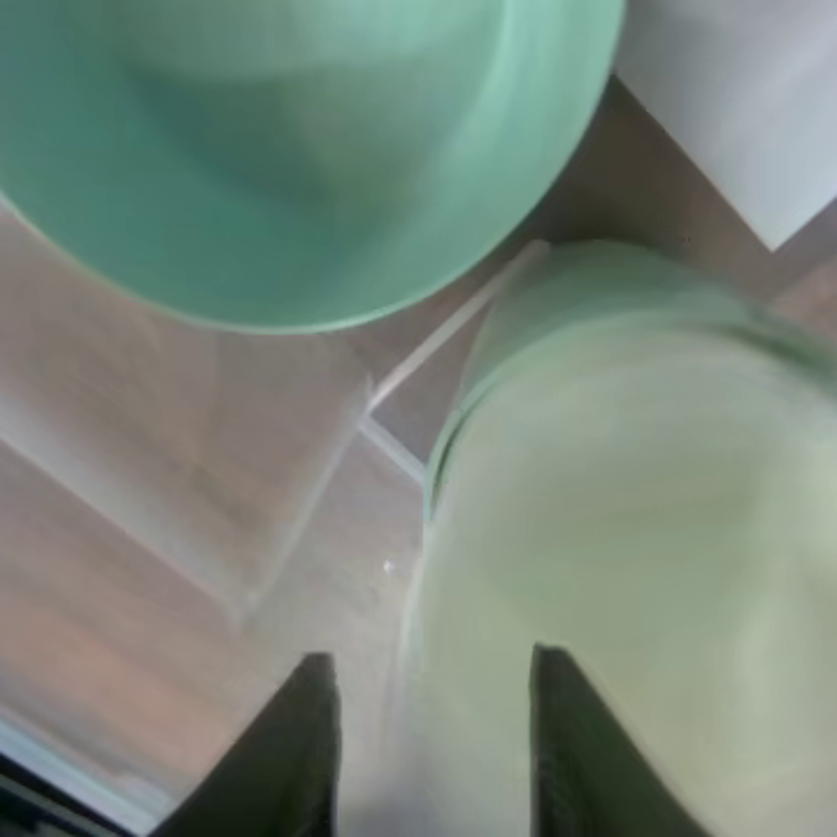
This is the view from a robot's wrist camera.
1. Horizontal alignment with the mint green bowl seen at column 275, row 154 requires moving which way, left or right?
left
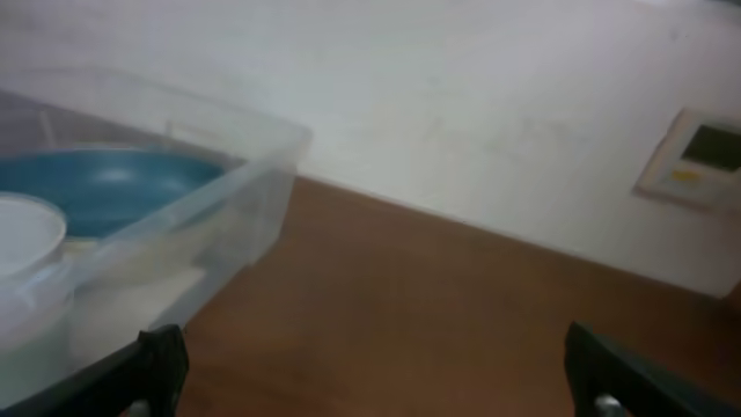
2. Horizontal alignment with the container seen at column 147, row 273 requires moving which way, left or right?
left
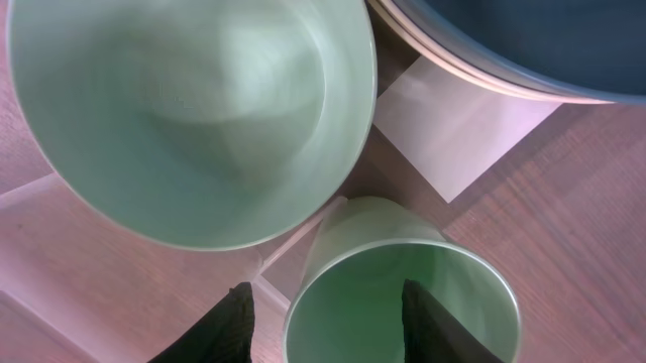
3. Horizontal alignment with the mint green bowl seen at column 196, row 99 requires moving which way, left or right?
left
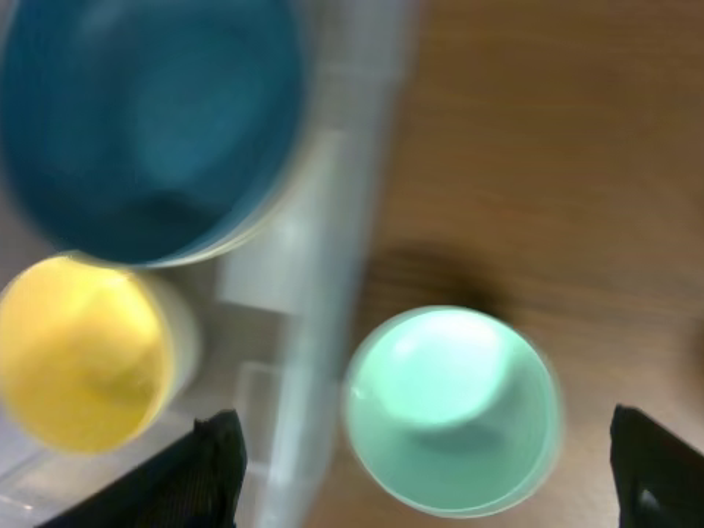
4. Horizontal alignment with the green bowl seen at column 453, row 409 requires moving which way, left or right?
right
